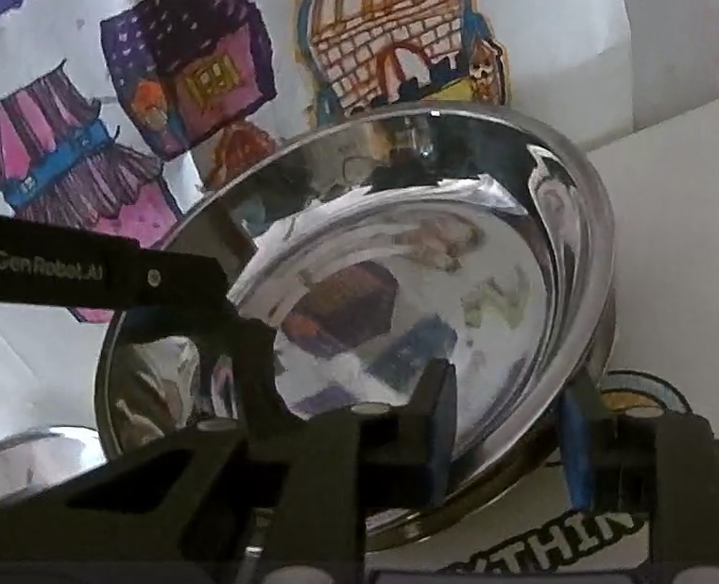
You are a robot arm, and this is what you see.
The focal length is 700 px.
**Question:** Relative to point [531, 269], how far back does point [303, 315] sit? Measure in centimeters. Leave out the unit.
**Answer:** 3.2

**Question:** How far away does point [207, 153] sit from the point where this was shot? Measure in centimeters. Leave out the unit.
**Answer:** 26.9

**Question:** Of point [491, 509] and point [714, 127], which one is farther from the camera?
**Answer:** point [714, 127]

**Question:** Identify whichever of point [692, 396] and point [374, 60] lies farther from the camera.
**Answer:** point [374, 60]

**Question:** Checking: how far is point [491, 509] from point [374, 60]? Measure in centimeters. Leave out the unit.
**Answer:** 17.1

